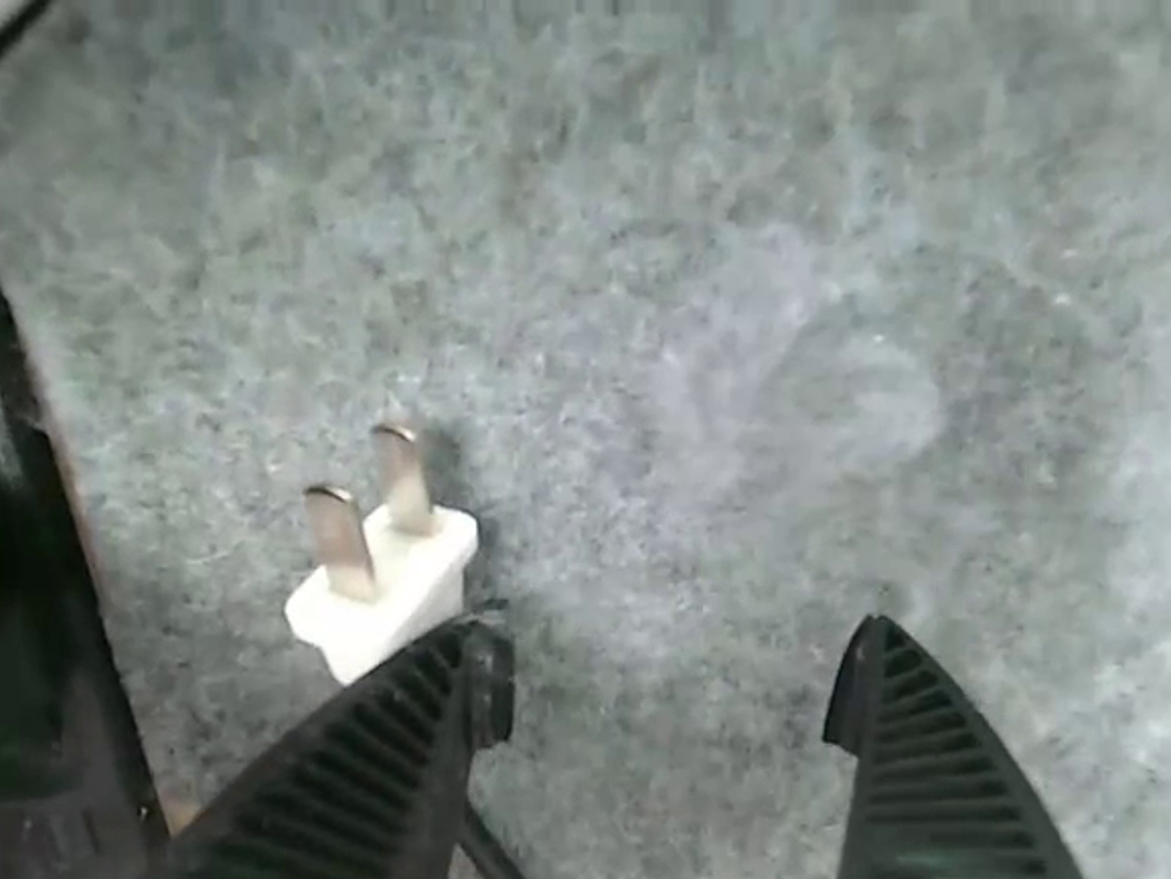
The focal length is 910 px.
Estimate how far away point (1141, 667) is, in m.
0.13
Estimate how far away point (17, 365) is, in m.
0.11
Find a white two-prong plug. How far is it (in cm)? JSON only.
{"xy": [385, 586], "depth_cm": 11.1}
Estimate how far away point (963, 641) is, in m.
0.13
